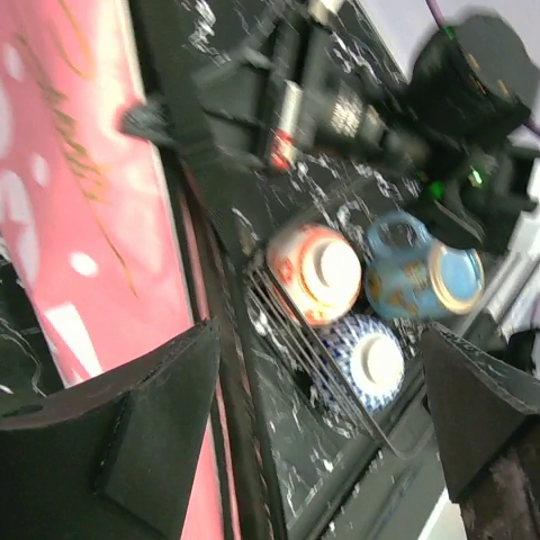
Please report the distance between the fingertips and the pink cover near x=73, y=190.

19.2 cm

